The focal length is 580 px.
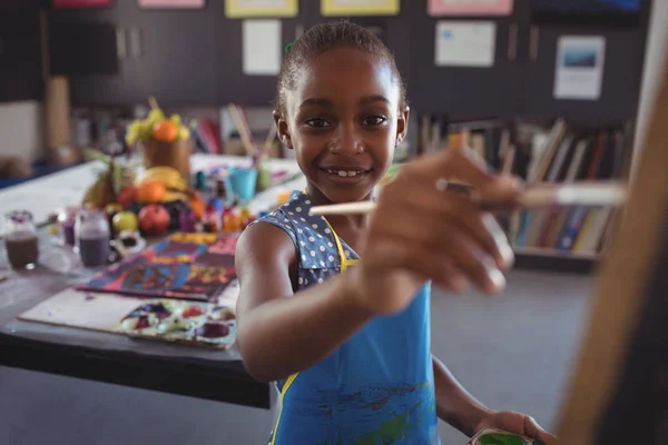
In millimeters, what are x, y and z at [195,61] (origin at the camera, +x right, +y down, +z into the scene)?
(-894, -1038, 3752)

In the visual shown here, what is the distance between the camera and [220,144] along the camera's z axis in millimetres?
3879

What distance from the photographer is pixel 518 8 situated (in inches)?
123

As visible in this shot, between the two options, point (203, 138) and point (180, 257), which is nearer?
point (180, 257)

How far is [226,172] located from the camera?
2.09 m

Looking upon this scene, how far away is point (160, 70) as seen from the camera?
382 cm

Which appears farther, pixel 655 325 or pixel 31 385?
pixel 31 385

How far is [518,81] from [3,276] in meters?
2.76

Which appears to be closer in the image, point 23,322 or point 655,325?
point 655,325

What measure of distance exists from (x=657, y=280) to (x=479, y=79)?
3227 mm

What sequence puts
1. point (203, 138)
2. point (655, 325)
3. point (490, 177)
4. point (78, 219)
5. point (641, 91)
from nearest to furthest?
point (655, 325) < point (490, 177) < point (78, 219) < point (641, 91) < point (203, 138)

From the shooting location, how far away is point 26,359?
1.07 metres

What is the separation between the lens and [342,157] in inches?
30.0

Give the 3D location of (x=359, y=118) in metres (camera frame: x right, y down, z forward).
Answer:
(0.03, -0.14, 0.77)

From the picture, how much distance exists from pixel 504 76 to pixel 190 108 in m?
2.16

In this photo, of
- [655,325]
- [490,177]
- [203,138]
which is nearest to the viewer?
[655,325]

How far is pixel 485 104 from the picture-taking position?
10.9ft

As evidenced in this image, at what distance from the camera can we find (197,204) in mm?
1765

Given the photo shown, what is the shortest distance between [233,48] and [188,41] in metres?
0.31

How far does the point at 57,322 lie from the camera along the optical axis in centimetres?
107

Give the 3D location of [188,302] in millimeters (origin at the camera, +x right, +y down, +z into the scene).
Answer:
(-293, 160, 1171)

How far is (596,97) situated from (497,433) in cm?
282

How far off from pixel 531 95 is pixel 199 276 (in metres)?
2.53
